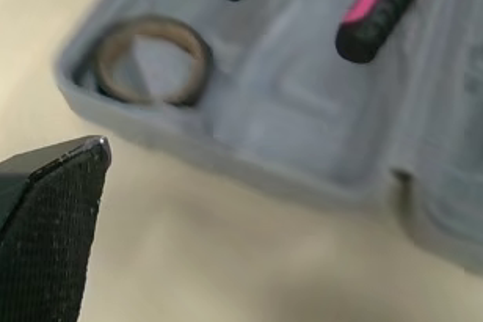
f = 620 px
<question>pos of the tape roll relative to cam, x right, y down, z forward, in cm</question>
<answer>(-5.5, -2.3, 22.3)</answer>
